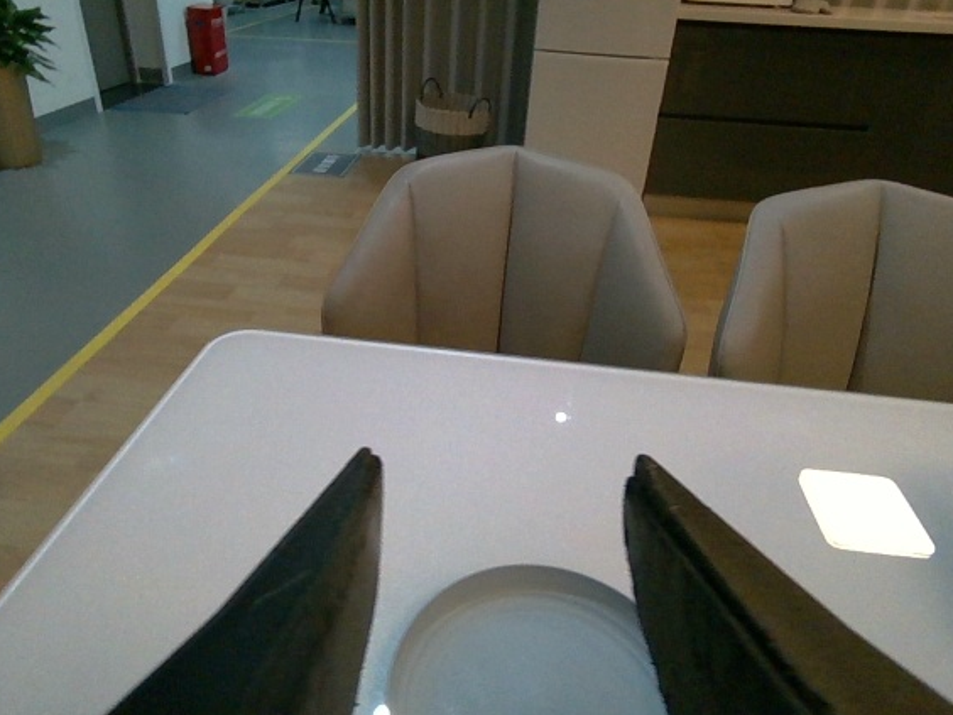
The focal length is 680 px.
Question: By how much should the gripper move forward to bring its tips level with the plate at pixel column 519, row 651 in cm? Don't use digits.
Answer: Twenty-one centimetres.

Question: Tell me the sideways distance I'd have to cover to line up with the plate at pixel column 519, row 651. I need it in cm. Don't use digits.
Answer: Right by four centimetres.

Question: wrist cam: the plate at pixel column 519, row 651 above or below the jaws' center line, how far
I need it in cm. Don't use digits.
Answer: Down by thirty-four centimetres.

